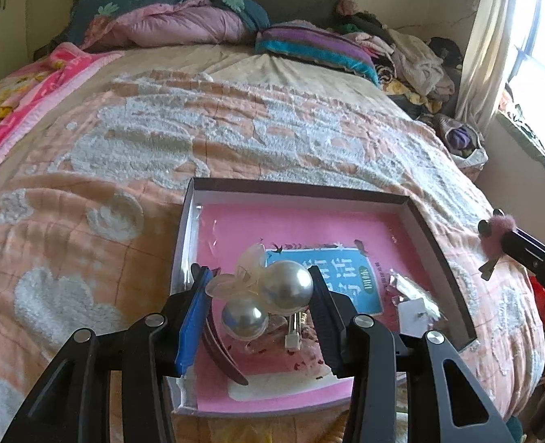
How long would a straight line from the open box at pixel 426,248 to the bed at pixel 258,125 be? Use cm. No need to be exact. 35 cm
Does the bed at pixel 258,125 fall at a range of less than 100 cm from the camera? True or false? True
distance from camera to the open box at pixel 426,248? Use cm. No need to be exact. 29 cm
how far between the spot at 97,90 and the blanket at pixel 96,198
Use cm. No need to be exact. 44 cm
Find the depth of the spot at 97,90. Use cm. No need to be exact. 45 cm
